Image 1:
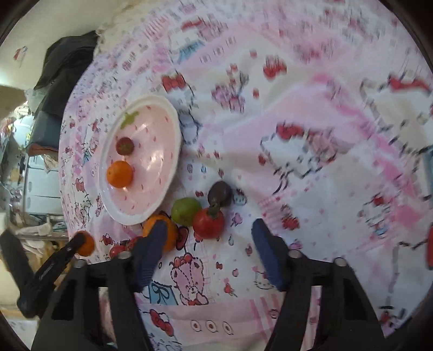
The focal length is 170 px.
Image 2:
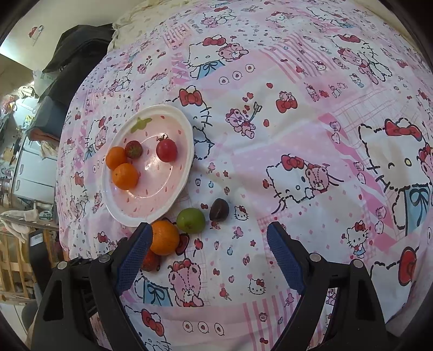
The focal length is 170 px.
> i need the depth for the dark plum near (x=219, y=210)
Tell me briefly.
About 0.175 metres from the camera.
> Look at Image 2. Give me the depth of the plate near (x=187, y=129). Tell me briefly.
Estimated at 0.218 metres.
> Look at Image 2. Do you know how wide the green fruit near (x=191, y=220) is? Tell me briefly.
Around 0.034 metres, I'd say.
